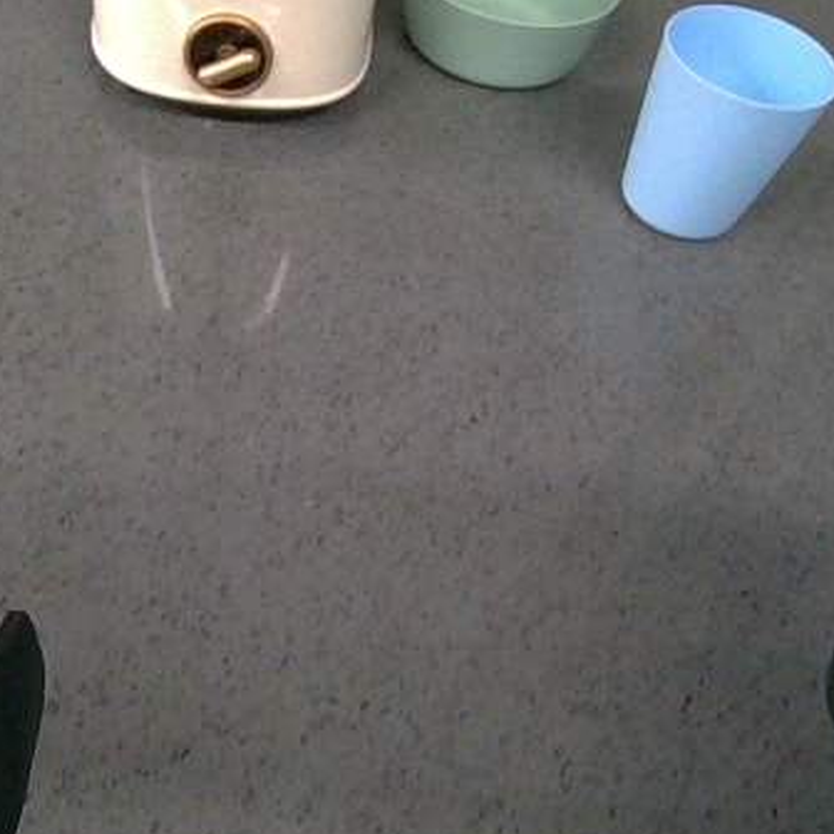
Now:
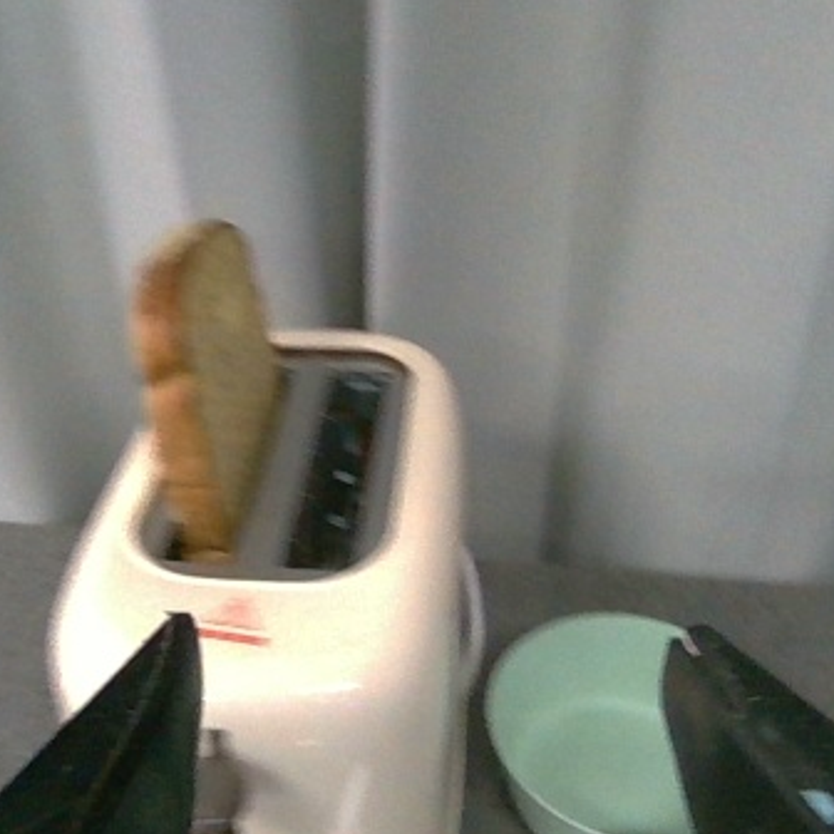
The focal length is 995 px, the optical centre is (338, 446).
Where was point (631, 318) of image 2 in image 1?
out of view
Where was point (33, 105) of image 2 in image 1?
out of view
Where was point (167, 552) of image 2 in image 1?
out of view
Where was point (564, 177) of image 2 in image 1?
out of view
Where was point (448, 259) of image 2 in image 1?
out of view
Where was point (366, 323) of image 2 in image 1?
out of view
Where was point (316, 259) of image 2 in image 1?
out of view
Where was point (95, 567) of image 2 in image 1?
out of view
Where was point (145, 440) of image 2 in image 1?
out of view
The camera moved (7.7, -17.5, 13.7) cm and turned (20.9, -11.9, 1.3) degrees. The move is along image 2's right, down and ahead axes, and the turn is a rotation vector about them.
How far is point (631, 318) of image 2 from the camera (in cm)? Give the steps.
Same point in image 1: out of view, so can't triangulate
Depth by eye ~ 48.0 cm
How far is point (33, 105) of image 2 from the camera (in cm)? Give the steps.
Same point in image 1: out of view, so can't triangulate
Depth by eye ~ 48.3 cm
